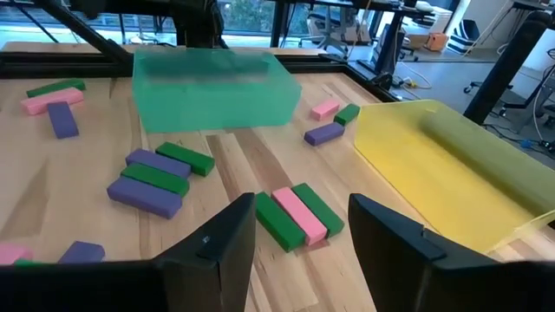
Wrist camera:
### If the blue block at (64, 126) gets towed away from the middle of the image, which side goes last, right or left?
right

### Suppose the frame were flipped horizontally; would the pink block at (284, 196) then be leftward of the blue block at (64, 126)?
yes

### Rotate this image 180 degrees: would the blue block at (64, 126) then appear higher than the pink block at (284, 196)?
no

